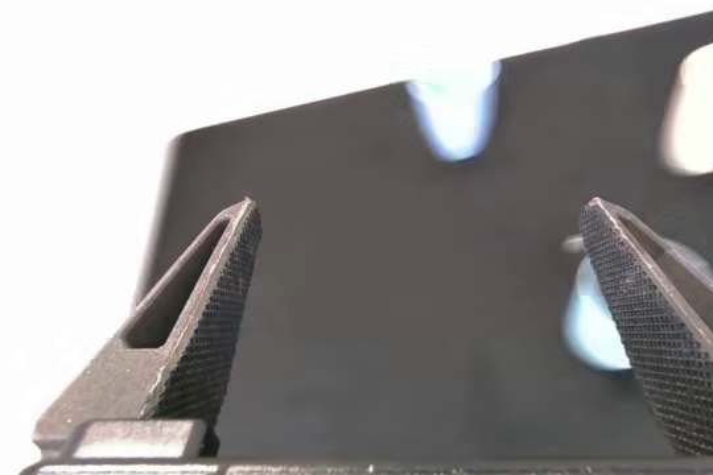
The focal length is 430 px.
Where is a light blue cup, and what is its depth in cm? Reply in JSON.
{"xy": [452, 96], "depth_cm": 40.7}
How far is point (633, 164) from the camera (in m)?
0.432
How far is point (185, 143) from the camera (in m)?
0.651
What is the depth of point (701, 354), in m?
0.074
